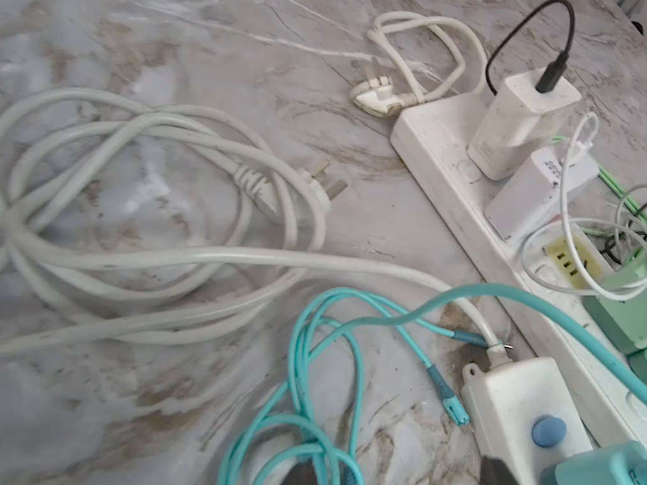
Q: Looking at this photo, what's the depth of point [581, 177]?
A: approx. 0.223 metres
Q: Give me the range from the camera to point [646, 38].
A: approx. 0.575 metres
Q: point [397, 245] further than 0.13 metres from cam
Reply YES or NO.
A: YES
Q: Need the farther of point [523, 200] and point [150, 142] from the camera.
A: point [150, 142]
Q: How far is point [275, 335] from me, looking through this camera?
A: approx. 0.232 metres
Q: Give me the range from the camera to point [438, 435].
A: approx. 0.224 metres
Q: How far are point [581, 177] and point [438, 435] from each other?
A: approx. 0.156 metres
